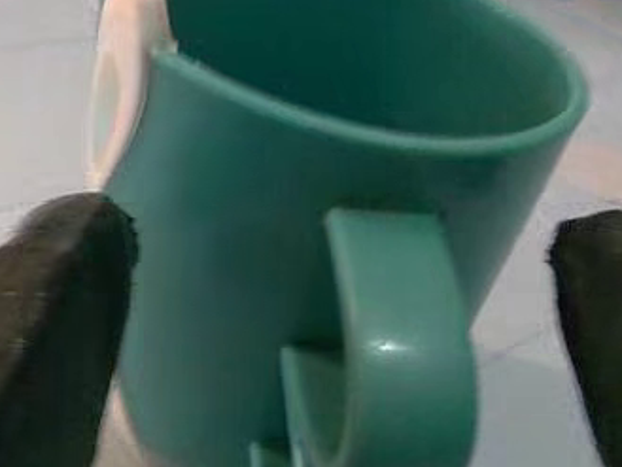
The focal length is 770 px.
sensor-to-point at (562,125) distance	114 mm
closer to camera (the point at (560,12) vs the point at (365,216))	The point at (365,216)
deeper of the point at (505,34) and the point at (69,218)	The point at (505,34)
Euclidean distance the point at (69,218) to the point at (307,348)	42 mm
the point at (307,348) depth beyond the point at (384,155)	21 mm
